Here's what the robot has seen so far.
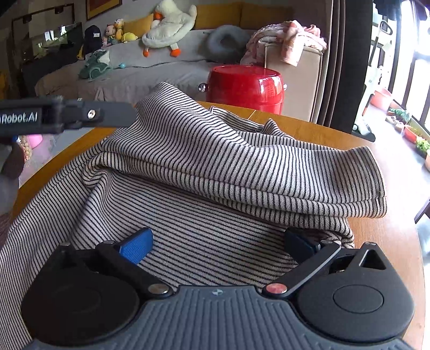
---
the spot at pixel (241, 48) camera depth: 112.4 cm
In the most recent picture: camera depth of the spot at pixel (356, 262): 6.3 cm
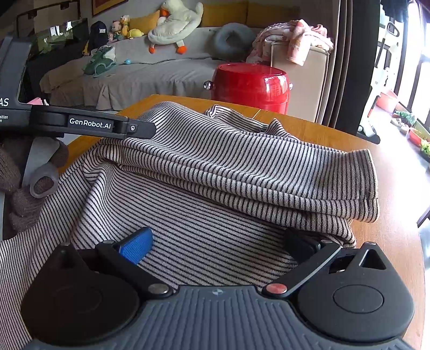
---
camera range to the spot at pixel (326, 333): 3.5 cm
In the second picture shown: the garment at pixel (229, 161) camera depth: 17.4 cm
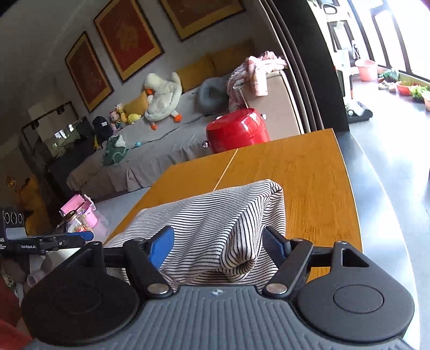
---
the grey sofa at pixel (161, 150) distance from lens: 138.6 cm
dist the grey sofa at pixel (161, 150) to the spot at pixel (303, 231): 129.1 cm
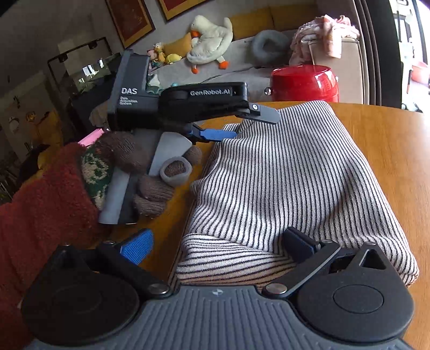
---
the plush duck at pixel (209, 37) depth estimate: 145.3 cm
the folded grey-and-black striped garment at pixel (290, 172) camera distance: 19.0 cm
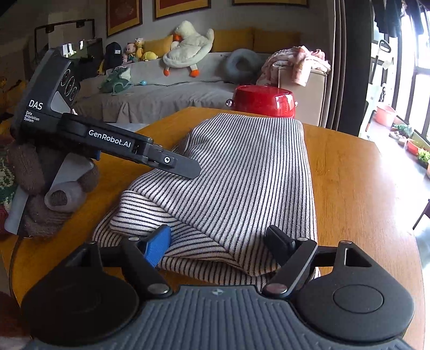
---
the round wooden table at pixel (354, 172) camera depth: 27.0 cm
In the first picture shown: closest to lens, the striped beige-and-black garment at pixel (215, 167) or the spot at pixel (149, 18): the striped beige-and-black garment at pixel (215, 167)
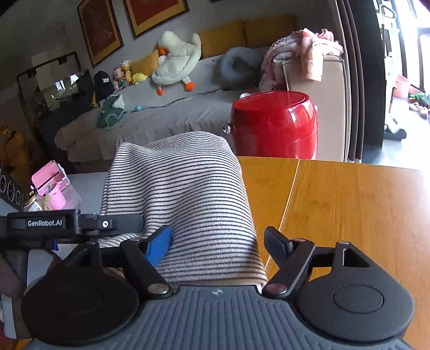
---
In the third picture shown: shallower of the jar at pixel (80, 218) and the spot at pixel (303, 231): the spot at pixel (303, 231)
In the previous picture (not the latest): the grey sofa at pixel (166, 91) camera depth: 128.2 cm
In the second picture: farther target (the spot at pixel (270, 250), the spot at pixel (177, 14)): the spot at pixel (177, 14)
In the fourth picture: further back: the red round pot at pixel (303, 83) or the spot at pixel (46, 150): the spot at pixel (46, 150)
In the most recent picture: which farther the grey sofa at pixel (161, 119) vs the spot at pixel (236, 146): the grey sofa at pixel (161, 119)
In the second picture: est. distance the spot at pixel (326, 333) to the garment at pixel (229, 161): 15.2 cm
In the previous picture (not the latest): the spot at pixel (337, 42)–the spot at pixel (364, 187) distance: 102.1 cm
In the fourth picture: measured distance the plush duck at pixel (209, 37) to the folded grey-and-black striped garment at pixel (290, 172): 180.3 cm
